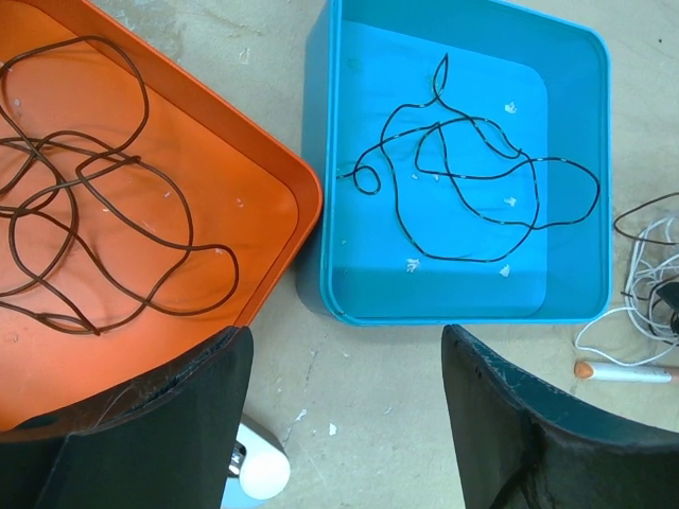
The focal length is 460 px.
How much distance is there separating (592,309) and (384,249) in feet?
0.447

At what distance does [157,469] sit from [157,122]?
208mm

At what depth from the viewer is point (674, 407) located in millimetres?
363

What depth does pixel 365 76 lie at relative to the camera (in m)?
0.286

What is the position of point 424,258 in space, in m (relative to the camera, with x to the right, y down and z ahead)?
(0.056, 0.002, 0.295)

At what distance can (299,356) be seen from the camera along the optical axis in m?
0.269

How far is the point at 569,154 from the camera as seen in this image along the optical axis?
307 millimetres

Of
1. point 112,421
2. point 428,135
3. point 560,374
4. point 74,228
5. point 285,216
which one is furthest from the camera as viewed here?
point 560,374

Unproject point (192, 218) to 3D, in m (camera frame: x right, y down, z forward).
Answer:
(-0.079, -0.019, 0.252)

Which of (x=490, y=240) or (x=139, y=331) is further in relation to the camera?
(x=490, y=240)

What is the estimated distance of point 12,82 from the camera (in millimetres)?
230

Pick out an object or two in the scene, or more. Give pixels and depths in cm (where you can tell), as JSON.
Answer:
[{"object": "dark brown cable", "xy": [50, 202]}, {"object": "orange tray", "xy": [262, 159]}, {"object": "black cable", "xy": [464, 175]}, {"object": "blue bin", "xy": [570, 286], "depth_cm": 30.0}]

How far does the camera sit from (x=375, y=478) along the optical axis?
27.9 centimetres

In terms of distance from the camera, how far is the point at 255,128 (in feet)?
0.684

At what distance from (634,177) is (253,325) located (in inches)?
12.84

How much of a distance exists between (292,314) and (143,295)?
3.14 inches

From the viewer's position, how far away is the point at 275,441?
0.251 metres

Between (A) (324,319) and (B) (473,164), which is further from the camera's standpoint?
(B) (473,164)
